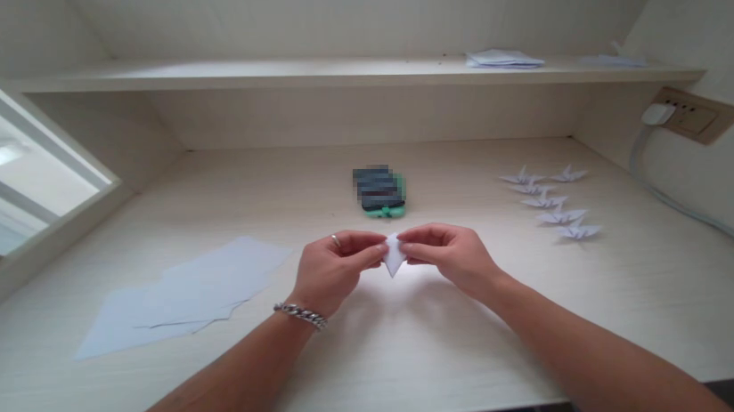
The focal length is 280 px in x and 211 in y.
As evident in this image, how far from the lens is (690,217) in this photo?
14.87 inches

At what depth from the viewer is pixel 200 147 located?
741 mm

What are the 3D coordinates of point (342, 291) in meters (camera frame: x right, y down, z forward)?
(-0.022, 0.109, 0.276)

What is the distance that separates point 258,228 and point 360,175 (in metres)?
0.215

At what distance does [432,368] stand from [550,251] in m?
0.256

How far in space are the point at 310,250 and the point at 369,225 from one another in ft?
0.542

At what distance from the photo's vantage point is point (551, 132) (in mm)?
705

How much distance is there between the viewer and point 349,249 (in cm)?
33.1

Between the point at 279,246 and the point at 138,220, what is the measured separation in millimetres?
264

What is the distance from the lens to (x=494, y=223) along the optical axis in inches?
16.71

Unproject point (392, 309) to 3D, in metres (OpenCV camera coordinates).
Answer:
(0.031, 0.162, 0.326)

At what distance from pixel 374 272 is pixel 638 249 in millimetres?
374

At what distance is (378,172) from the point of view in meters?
0.554

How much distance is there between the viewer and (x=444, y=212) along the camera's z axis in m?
0.460

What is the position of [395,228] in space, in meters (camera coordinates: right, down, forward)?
(0.047, 0.048, 0.439)

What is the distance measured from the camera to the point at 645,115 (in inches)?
17.44

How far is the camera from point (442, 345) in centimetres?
28.2

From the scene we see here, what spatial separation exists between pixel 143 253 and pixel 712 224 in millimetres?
844
